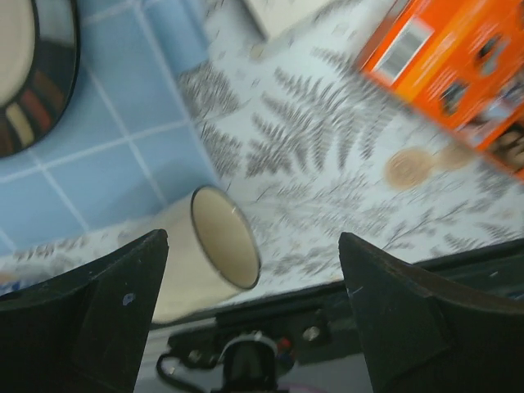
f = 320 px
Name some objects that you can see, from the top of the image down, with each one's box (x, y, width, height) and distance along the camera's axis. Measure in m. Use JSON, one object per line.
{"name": "black rimmed plate", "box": [0, 0, 79, 157], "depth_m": 0.202}
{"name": "orange cardboard box", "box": [356, 0, 168, 178], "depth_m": 0.205}
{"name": "white cup", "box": [133, 187, 127, 136], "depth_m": 0.246}

